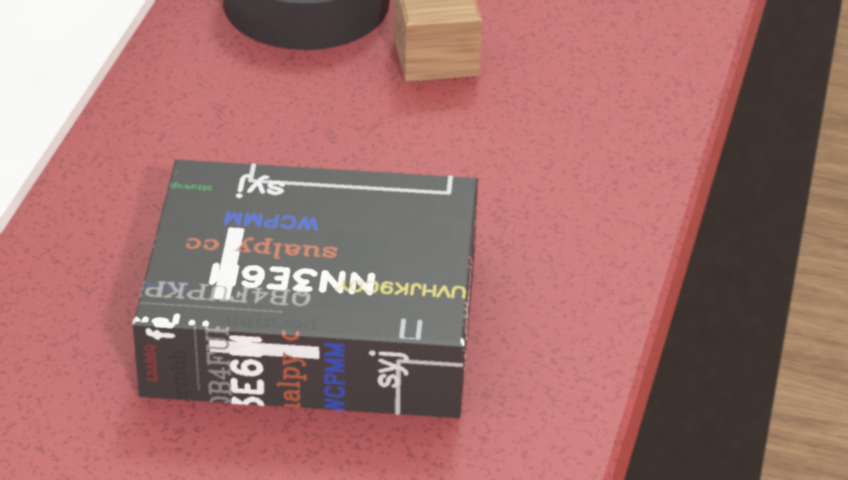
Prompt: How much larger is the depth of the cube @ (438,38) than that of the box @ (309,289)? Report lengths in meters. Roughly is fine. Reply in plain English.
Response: Roughly 0.11 meters.

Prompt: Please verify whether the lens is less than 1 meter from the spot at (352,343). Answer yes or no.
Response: yes

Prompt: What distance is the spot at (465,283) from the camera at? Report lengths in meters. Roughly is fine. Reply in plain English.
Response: Somewhere near 0.61 meters.

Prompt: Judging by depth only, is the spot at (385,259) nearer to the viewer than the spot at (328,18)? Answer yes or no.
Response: yes

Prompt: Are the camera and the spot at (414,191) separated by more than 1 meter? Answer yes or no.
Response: no

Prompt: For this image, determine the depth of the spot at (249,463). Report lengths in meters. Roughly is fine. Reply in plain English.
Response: Roughly 0.60 meters from the viewpoint.

